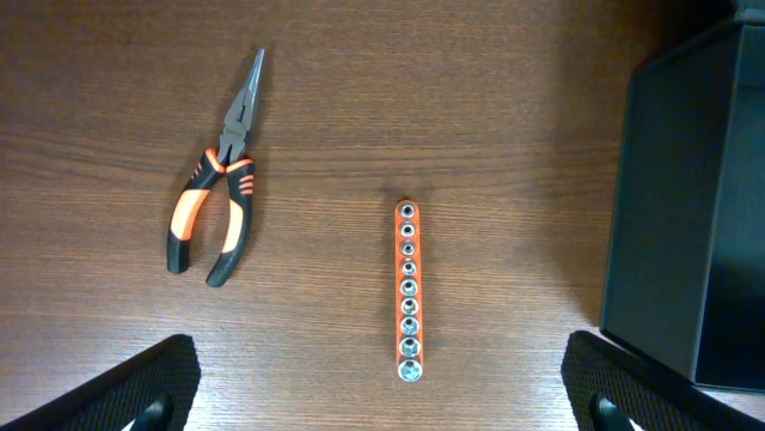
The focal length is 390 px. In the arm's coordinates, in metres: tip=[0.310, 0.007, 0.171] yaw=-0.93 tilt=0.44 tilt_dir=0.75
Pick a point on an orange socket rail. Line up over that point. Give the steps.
Orange socket rail: at (408, 287)
Where the gripper would land: (394, 259)
Gap right in the image ≈ 0.009 m
Gap up in the image ≈ -0.019 m
Image right, in the arm's axes = (cos(yaw), sin(yaw)) = (cos(-0.93), sin(-0.93)) = (0.598, -0.802)
Image up, in the arm's axes = (-sin(yaw), cos(yaw)) = (0.802, 0.598)
Move = gap right · image right + gap up · image up = 0.009 · (0.598, -0.802) + (-0.019) · (0.802, 0.598) = (-0.010, -0.019) m
Target = tip + move = (0.310, 0.007) + (-0.010, -0.019) = (0.300, -0.012) m
Length of the move = √((-0.010)² + (-0.019)²) = 0.021 m
Lined up before the move (within 0.02 m)? 0.021 ≥ 0.02, so no
